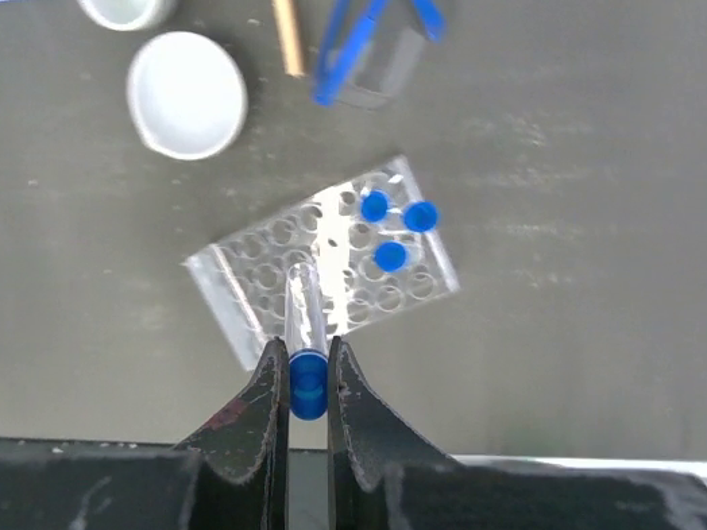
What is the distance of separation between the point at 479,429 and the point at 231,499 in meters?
0.328

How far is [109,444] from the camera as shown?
1.240ft

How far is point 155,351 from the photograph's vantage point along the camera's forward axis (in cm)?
35.2

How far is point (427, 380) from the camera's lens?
0.335m

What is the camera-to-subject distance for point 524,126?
0.947 ft

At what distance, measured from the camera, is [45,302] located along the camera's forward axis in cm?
35.2

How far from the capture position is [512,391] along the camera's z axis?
33.0cm

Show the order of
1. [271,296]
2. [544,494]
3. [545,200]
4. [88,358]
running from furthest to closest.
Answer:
[88,358] > [271,296] > [545,200] > [544,494]

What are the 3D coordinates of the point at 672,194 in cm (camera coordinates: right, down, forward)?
(17.0, -3.7, 28.9)

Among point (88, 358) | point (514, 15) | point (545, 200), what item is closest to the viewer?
point (514, 15)

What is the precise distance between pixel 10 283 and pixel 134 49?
18.4 cm

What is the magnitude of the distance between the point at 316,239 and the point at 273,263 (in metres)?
0.032

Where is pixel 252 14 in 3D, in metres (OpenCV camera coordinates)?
(-0.055, -0.136, 0.288)

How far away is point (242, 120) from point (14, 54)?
14.6cm

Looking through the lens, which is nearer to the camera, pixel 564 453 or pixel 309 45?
pixel 309 45

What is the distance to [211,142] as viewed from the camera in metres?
0.290

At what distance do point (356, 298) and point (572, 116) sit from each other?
15.6 cm

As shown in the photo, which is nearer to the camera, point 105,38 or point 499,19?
point 499,19

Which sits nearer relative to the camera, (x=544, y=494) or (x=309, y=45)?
(x=544, y=494)

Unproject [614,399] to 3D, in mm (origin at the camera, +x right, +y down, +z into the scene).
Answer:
(158, 82, 324)

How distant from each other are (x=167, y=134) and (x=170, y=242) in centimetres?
7.0

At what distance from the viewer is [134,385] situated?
1.186 ft

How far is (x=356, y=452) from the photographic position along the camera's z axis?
0.244 feet
